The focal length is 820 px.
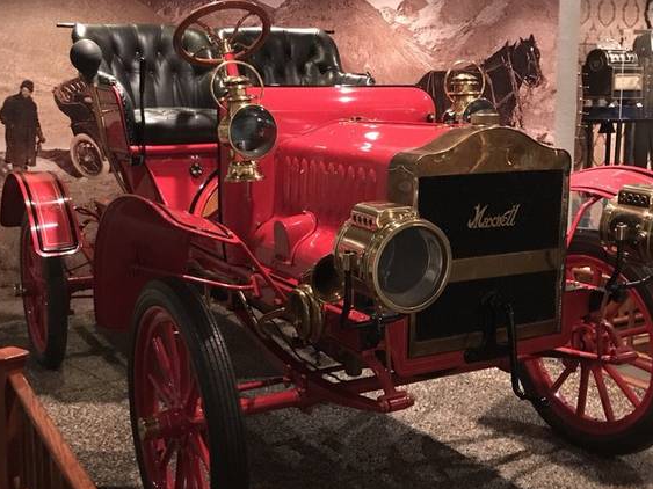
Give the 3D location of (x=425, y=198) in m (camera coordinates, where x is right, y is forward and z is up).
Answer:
(0.25, 2.12, 0.12)

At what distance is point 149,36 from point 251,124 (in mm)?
1933

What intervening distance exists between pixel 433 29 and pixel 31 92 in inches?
104

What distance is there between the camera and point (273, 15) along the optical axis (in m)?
5.22

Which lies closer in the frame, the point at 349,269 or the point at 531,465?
the point at 349,269

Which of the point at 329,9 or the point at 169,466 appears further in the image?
the point at 329,9

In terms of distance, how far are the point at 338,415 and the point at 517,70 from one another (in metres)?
3.25

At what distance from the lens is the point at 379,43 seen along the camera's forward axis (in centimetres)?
555

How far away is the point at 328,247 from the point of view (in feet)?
7.89

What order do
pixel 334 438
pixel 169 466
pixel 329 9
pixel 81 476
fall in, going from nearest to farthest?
pixel 81 476
pixel 169 466
pixel 334 438
pixel 329 9

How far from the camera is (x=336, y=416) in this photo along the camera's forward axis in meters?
3.26

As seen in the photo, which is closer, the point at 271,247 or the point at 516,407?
the point at 271,247

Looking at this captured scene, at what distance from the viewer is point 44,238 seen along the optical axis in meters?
3.26

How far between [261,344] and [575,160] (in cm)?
523

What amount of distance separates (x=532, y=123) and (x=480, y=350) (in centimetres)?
371

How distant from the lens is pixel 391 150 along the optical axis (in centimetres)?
224

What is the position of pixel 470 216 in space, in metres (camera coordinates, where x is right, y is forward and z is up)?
(0.38, 2.18, 0.07)

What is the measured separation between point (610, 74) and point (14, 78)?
14.2 ft

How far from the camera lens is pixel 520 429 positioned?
315 centimetres

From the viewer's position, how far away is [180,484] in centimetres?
230

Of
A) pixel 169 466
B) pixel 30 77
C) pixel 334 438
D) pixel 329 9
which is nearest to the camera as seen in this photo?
pixel 169 466

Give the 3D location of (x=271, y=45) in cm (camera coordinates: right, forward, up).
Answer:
(-28, 416, 101)

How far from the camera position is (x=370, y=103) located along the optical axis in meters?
2.95
